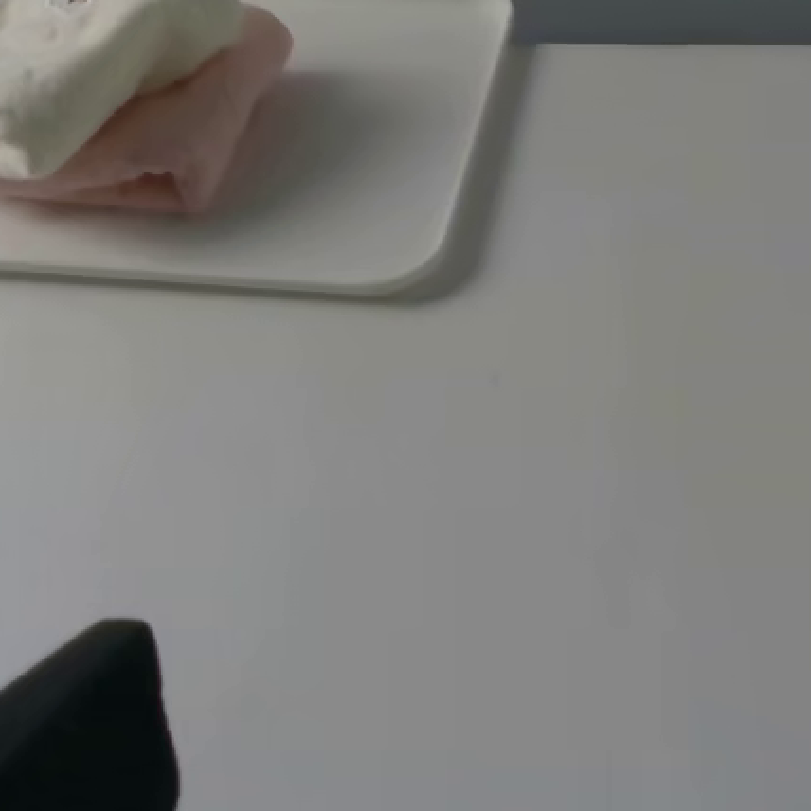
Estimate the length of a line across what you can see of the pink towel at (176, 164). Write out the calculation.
Physical size ~ 6.2 cm
Edge pixels: (132, 101), (207, 208)
Size in pixels = sqrt((207 - 132)**2 + (208 - 101)**2) = 131 px
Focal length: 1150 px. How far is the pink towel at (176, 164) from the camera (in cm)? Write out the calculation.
Depth = focal length * physical size / size in pixels = 1150 * 6.2 / 131 = 54.4 cm
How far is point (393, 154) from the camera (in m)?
0.606
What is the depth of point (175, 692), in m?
0.401
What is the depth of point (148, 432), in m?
0.476
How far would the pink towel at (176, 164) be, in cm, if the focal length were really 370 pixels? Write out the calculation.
Depth = focal length * physical size / size in pixels = 370 * 6.2 / 131 = 17.5 cm
